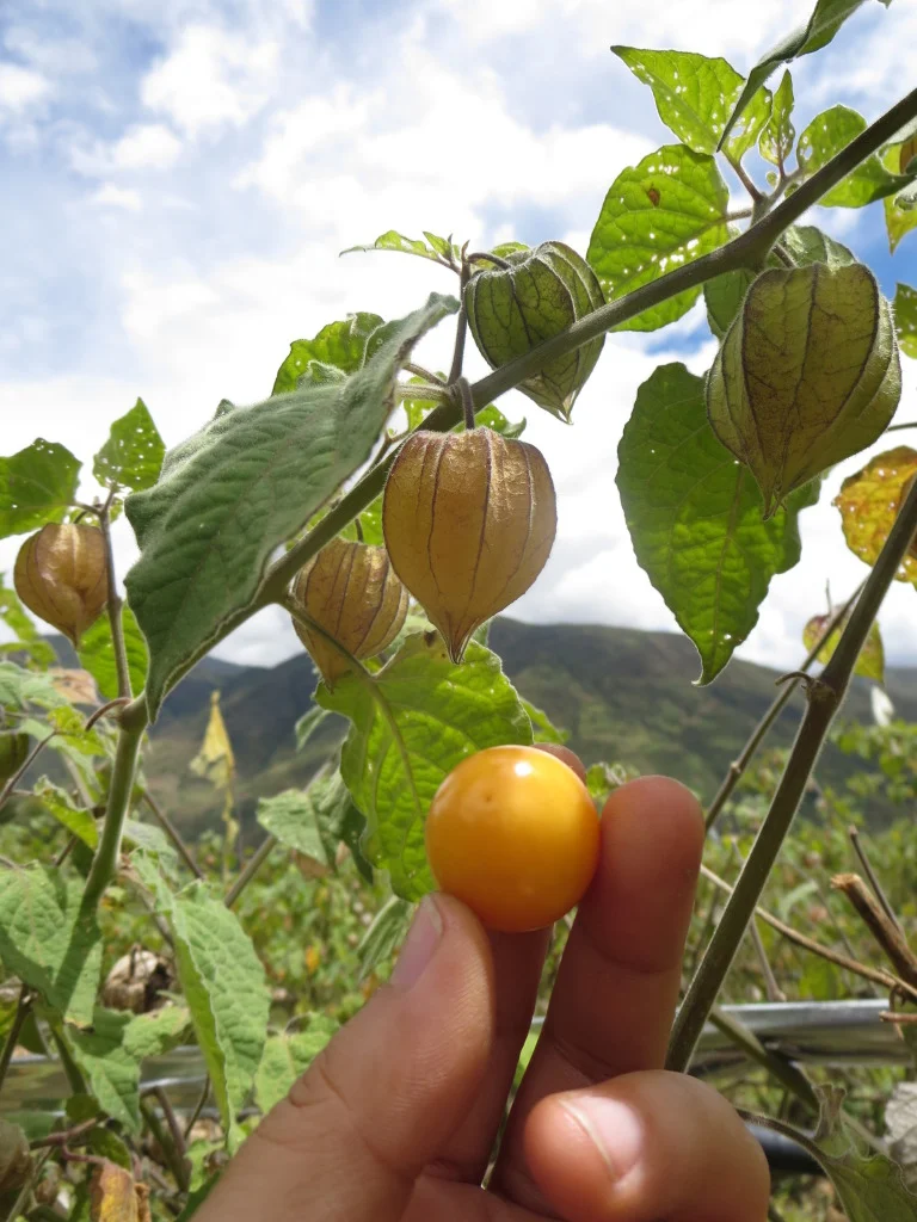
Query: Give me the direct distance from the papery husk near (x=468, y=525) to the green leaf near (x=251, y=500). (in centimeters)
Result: Approx. 6.2 centimetres
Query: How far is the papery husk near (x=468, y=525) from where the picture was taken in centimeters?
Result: Approx. 23.7 centimetres
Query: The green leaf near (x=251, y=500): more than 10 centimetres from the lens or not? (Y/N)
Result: Y
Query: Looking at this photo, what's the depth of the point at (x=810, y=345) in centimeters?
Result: Approx. 23.5 centimetres
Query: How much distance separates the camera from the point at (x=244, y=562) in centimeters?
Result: Approx. 17.7 centimetres
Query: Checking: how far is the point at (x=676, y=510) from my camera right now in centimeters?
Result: Approx. 28.8 centimetres
